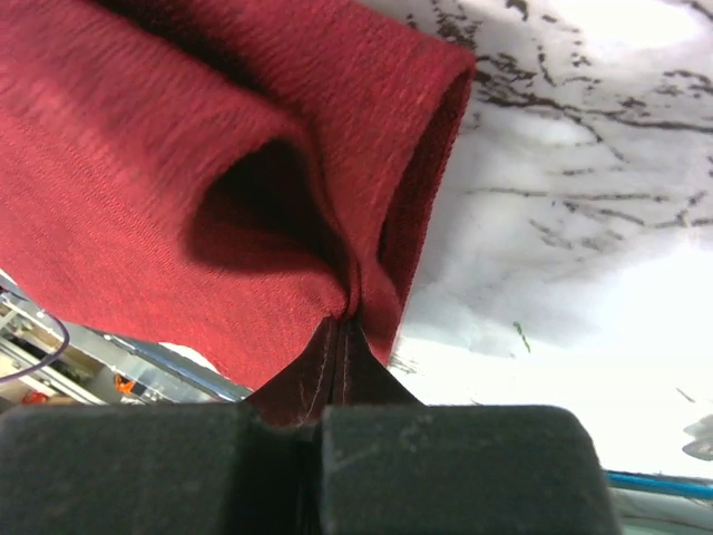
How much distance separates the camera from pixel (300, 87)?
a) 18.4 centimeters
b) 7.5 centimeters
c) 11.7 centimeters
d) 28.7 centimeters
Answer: b) 7.5 centimeters
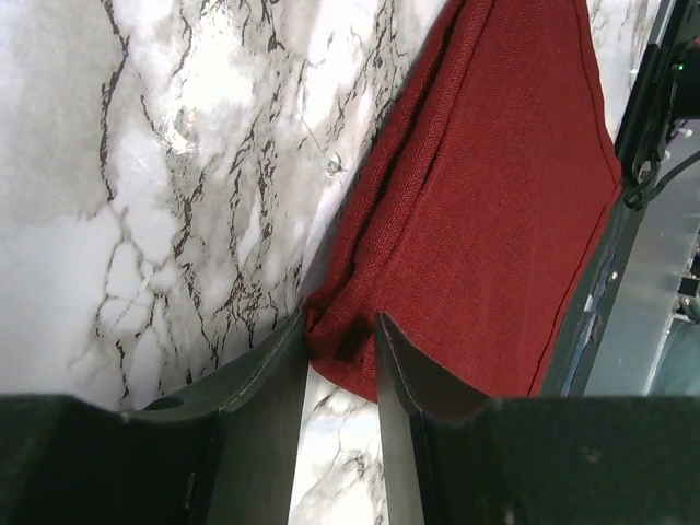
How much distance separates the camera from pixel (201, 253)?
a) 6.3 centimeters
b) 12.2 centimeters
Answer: b) 12.2 centimeters
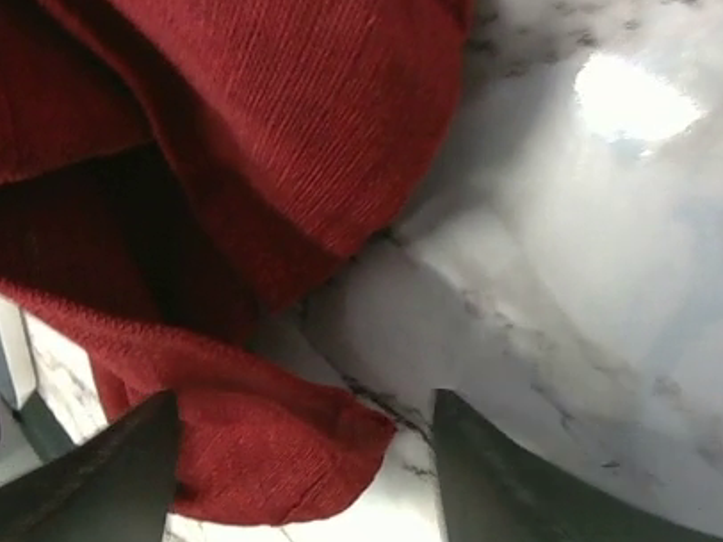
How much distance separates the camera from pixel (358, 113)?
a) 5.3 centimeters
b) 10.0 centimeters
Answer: b) 10.0 centimeters
